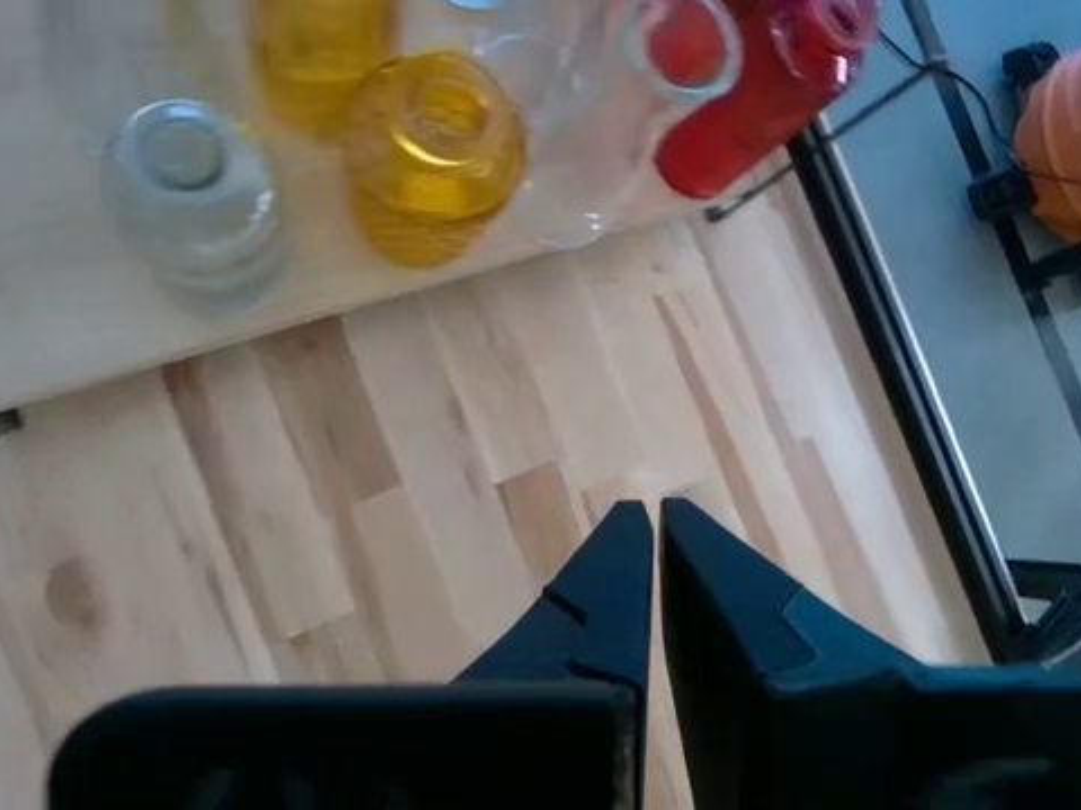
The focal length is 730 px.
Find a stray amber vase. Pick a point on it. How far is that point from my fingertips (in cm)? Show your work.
Where the fingertips would meet: pixel (654, 530), depth ≈ 10.9 cm
Stray amber vase: pixel (438, 127), depth ≈ 26.7 cm
Ahead = object depth - fingertip depth = 26.7 - 10.9 = 15.8 cm
Right of the fingertips ≈ -6.4 cm
Down from the fingertips ≈ -12.1 cm
Total distance = √(ahead² + right² + down²) = √(15.8² + (-6.4)² + (-12.1)²) = 20.9 cm
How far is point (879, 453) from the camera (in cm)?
49.1
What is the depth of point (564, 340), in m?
0.426
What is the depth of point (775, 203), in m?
0.493
